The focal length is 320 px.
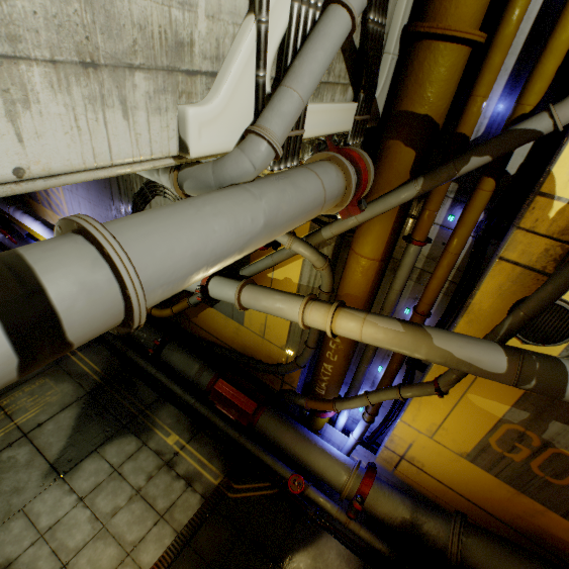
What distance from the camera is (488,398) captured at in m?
5.58

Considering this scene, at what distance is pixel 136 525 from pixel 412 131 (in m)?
8.47

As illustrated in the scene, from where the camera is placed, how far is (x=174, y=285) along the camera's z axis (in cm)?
178

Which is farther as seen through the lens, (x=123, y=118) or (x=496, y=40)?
(x=496, y=40)

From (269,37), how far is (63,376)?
978 centimetres

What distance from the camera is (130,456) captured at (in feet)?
24.2

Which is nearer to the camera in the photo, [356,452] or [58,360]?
[356,452]

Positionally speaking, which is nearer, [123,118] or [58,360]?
[123,118]

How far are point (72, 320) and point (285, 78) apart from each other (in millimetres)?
2163

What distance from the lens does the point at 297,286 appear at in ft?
22.7

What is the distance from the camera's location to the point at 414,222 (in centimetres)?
548

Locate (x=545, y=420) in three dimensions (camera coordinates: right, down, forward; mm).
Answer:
(4192, 2193, 5195)

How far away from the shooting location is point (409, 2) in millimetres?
3899

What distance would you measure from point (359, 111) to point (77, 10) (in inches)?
126

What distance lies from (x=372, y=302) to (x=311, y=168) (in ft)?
12.1

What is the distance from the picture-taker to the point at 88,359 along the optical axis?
30.7 ft

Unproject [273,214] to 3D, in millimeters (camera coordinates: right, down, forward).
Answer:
(-80, -510, 2373)

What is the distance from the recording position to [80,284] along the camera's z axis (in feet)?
4.46

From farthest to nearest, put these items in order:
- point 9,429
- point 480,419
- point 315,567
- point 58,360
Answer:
point 58,360 > point 9,429 > point 315,567 > point 480,419

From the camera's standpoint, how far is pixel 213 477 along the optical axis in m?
7.26

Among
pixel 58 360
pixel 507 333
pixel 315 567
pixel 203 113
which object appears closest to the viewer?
pixel 203 113

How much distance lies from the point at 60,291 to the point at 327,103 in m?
3.09

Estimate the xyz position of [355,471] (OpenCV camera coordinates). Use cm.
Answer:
(153, 402, 693)
